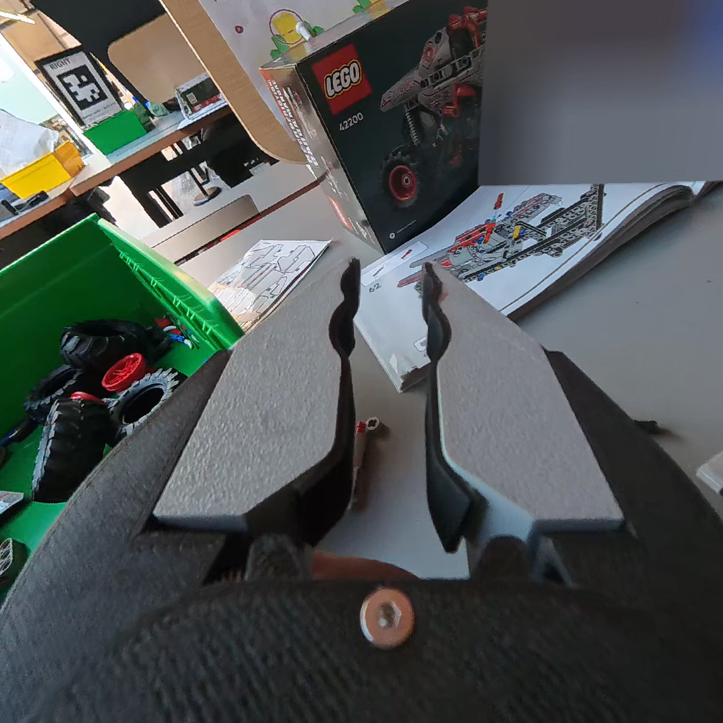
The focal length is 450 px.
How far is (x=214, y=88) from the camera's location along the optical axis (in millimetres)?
1533

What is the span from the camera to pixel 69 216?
1.68m

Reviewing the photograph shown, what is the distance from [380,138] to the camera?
0.28 meters

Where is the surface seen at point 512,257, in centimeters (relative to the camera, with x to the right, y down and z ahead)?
(9.1, -6.4, 25.5)

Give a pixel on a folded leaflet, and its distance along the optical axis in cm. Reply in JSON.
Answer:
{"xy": [269, 276], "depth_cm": 39.1}

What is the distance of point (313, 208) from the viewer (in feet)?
1.49

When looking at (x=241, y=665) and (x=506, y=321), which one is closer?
(x=241, y=665)

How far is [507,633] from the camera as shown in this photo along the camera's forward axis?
0.05 meters

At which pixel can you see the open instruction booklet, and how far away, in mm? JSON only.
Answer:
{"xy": [523, 252], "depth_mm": 253}

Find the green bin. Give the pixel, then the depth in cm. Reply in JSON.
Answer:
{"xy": [33, 293], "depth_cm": 35.7}

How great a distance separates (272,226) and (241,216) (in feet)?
0.28

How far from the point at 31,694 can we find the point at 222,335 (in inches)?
5.86

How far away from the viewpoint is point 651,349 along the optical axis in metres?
0.19

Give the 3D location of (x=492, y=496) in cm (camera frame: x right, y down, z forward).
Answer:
(2.0, 1.9, 6.8)

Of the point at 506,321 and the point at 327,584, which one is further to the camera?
the point at 506,321

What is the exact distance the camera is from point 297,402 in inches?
3.35

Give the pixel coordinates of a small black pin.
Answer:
[647,425]

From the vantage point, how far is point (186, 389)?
89mm

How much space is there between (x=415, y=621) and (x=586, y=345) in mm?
184
